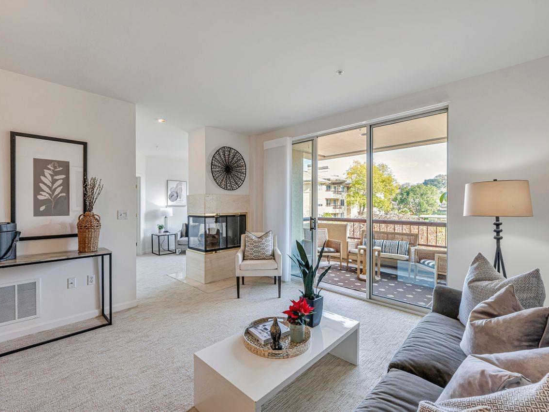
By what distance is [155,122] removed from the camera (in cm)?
402

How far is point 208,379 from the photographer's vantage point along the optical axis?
1.50m

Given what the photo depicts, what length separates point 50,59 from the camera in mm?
2243

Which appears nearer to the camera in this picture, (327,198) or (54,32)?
(54,32)

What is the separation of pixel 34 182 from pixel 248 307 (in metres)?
2.61

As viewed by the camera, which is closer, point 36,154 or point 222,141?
point 36,154

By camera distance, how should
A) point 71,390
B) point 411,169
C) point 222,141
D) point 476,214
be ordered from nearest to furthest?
1. point 71,390
2. point 476,214
3. point 411,169
4. point 222,141

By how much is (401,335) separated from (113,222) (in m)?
3.32

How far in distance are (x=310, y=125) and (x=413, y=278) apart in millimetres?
2581

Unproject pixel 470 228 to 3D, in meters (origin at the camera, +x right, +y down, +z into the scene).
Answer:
(1.97, 0.22, 2.70)

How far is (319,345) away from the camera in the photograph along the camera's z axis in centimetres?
169

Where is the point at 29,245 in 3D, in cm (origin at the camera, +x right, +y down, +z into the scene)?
(-240, 39, 252)

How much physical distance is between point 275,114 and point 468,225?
8.70 feet

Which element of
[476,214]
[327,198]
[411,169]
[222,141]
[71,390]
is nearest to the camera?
[71,390]

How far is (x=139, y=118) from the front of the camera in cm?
382

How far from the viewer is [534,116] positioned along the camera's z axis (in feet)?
7.84

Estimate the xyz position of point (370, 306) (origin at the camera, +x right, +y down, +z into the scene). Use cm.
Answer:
(118, 124, 329)

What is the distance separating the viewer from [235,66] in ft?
7.97

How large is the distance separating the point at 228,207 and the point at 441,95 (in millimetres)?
3291

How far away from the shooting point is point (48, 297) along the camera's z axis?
2598 millimetres

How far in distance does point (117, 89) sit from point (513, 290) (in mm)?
3725

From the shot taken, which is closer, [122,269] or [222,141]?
[122,269]

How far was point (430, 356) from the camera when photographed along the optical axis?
1.41 meters
